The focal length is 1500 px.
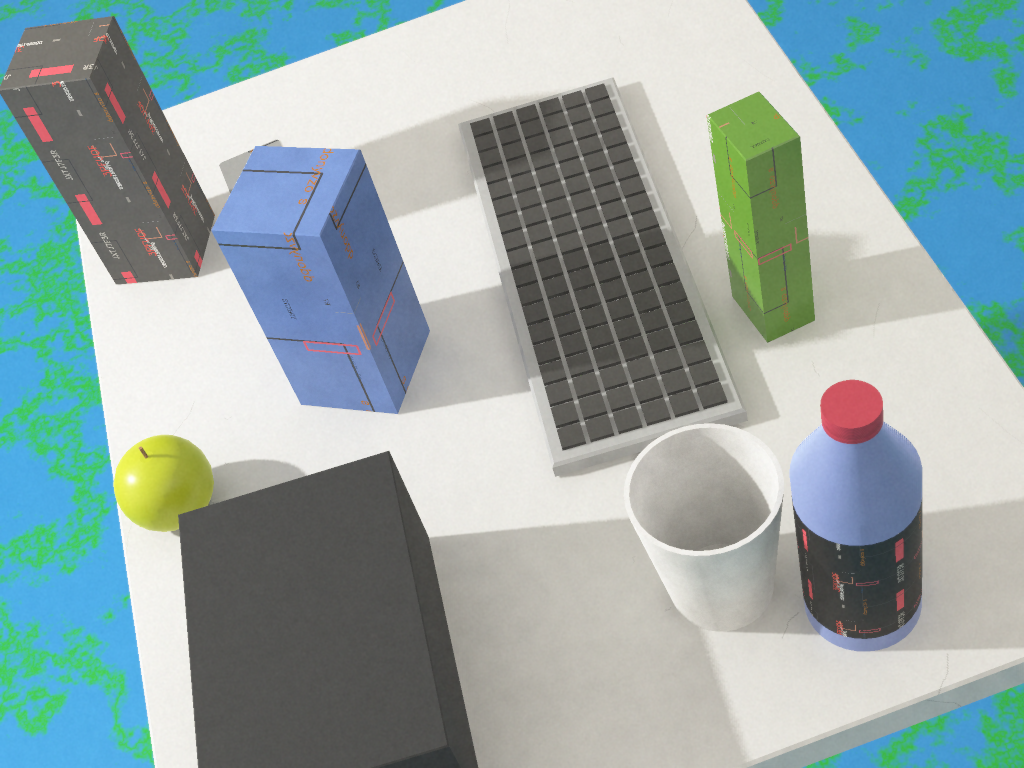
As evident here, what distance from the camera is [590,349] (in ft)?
3.341

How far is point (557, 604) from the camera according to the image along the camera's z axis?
36.00 inches

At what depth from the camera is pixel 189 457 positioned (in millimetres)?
984

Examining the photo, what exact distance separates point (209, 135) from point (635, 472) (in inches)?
23.87

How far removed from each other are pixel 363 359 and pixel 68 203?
285 mm

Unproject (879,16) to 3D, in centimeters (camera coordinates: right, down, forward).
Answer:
(61.1, -61.1, 248.8)

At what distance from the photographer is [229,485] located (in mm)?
1028

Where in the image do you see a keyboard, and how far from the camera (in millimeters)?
[595, 279], 1058 millimeters

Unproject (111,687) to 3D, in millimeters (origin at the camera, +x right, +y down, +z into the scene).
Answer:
(-528, 400, 1971)

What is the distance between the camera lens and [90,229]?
113.2cm

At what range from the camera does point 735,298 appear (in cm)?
103.3

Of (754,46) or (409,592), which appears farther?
(754,46)

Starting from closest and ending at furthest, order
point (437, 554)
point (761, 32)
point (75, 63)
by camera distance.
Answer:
1. point (437, 554)
2. point (75, 63)
3. point (761, 32)

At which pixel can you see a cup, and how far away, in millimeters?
[706, 512], 893 millimeters

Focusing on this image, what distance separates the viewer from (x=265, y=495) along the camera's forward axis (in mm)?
890

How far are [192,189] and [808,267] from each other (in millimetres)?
490

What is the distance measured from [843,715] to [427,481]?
314 mm

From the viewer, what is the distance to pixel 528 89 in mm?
1226

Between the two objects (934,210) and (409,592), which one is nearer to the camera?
(409,592)
